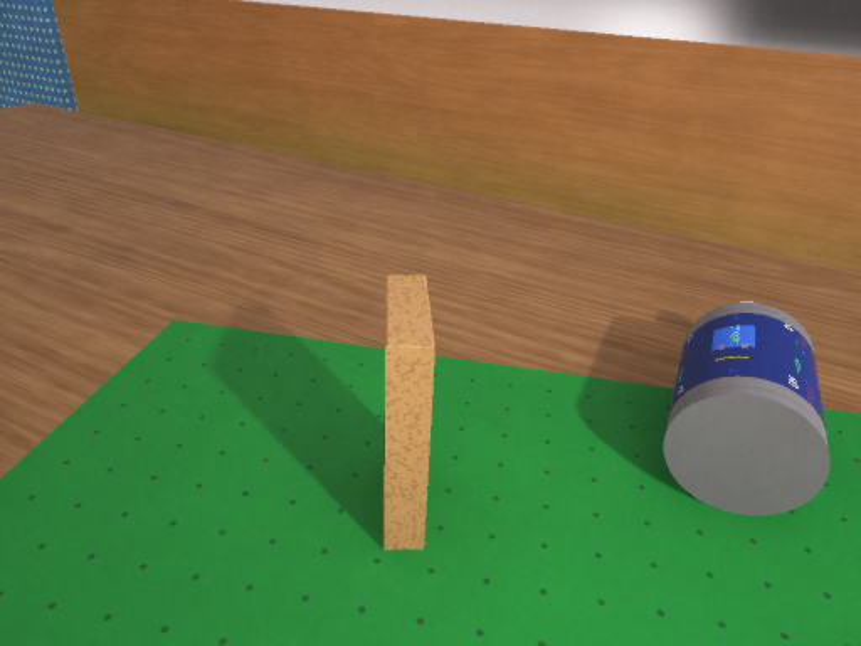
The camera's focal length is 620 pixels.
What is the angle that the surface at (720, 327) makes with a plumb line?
Approximately 54 deg
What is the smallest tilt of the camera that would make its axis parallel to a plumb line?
Approximately 60 deg
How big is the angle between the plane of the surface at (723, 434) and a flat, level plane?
Approximately 90 deg
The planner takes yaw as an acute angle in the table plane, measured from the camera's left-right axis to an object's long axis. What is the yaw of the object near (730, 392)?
Approximately 65 deg
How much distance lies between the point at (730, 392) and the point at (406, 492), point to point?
Approximately 15 cm
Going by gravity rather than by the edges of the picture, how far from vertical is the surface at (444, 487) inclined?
Approximately 90 deg
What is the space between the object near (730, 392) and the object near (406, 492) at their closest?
Approximately 11 cm
